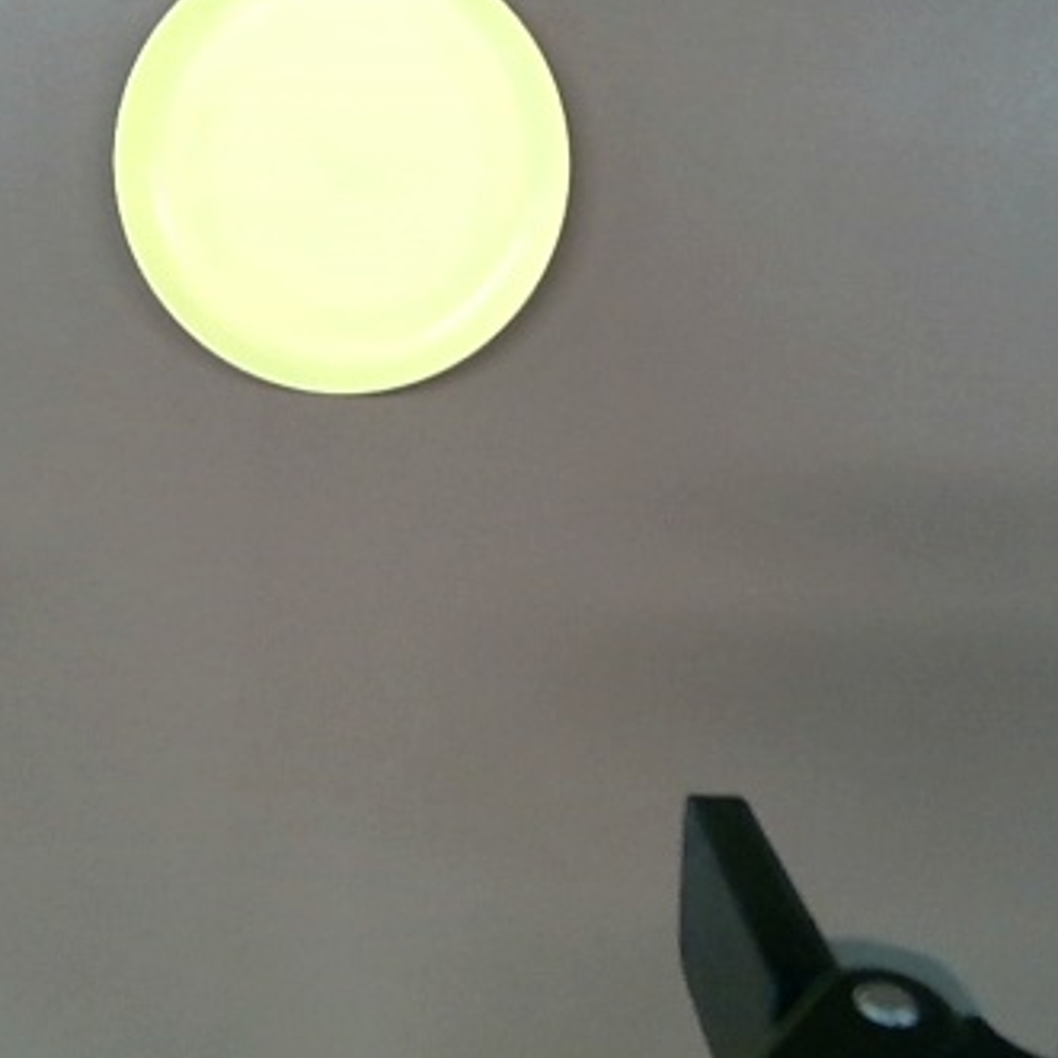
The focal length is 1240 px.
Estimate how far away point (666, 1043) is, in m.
0.584
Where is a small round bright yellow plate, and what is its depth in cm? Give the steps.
Pixel: (337, 132)
Endpoints: (116, 163), (567, 163)
Apparent span = 567 - 116 = 451 px
Real span ≈ 18.5 cm
Distance from the camera = focal length × real span / apparent span = 1240 × 18.5 / 451 = 50.9 cm
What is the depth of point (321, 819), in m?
0.570
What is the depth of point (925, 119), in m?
0.511
